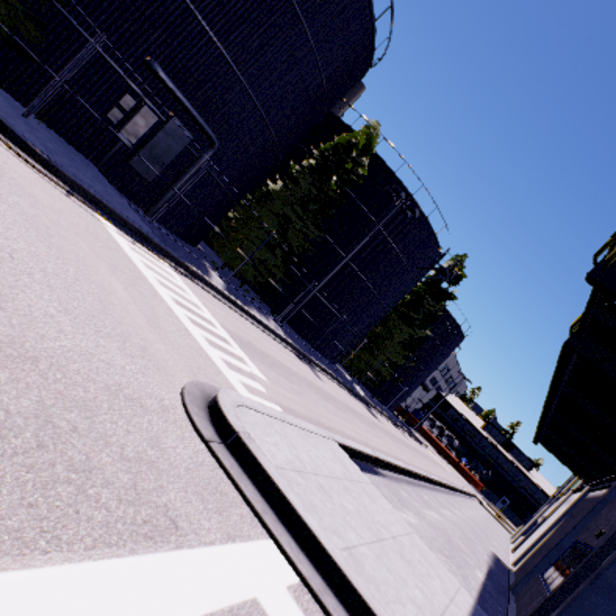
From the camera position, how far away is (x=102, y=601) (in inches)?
108

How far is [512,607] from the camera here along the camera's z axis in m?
12.3

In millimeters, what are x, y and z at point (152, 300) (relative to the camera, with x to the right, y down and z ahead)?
(-2898, -99, 9511)

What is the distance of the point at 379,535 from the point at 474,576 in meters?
6.52

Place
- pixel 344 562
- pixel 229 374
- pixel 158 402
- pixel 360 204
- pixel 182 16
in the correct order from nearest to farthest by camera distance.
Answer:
pixel 344 562
pixel 158 402
pixel 229 374
pixel 182 16
pixel 360 204

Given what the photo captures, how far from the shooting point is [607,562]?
768cm

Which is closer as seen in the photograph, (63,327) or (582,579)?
(63,327)

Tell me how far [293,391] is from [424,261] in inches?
1054

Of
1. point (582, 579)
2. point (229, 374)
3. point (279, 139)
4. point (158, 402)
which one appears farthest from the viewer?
point (279, 139)

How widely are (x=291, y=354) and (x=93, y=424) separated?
17759 millimetres

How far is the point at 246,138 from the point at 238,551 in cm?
1899

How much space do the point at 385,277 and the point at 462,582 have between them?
27.4 m

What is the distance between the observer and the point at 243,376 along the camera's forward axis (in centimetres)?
1041

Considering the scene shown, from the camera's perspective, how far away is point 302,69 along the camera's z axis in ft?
67.2

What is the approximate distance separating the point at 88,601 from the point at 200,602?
0.95 metres

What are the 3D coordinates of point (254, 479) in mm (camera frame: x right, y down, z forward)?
(-626, 2021, 5777)

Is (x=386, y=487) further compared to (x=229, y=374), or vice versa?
(x=386, y=487)

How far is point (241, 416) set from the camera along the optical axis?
6807 millimetres

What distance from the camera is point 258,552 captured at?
15.1ft

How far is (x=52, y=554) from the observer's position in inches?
108

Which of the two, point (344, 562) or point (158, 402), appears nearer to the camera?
point (344, 562)

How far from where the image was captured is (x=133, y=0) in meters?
16.2

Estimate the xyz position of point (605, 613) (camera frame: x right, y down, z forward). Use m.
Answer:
(4.64, 4.77, 7.34)
